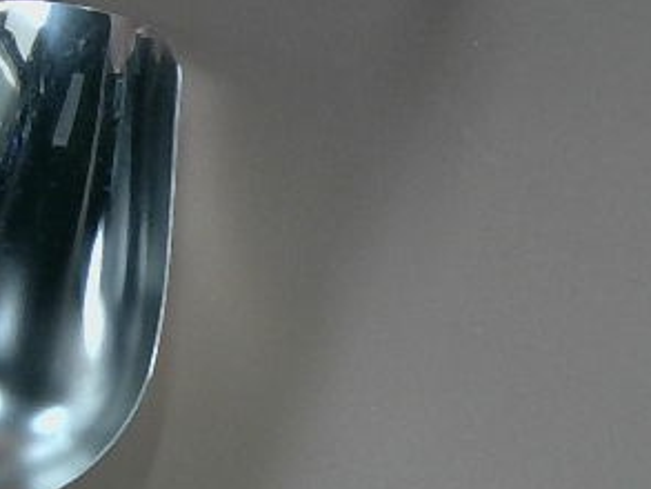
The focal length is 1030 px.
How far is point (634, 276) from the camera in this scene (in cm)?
29.9

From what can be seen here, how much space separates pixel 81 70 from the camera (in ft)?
1.000

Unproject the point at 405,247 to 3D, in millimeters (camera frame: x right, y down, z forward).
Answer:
(24, 1, 307)

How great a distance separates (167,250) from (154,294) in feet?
0.043

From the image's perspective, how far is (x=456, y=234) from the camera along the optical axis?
30.5 centimetres

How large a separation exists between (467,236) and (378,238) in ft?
0.087

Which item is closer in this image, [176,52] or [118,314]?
[118,314]

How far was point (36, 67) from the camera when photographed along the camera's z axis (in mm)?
304

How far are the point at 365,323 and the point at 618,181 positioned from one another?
86mm

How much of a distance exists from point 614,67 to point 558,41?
0.018 m

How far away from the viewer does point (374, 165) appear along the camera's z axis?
0.308m

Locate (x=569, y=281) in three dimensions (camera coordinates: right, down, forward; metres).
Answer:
(0.073, 0.011, 0.301)

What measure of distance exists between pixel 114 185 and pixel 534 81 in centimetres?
12.5

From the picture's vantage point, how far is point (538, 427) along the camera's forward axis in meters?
0.304

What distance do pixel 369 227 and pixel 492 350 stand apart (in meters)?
0.052

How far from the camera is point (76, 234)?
298mm

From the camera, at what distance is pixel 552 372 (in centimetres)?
30.3

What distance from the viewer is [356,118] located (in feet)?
1.011

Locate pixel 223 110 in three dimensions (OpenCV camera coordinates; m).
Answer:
(-0.030, -0.040, 0.313)
